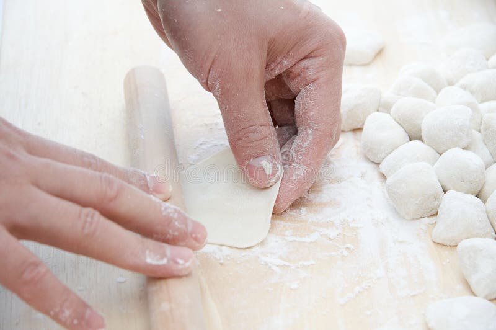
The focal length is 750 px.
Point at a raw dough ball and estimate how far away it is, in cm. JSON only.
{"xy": [415, 190], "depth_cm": 34.0}
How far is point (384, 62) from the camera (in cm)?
45.2
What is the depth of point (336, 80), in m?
0.351
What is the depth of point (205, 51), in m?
0.319
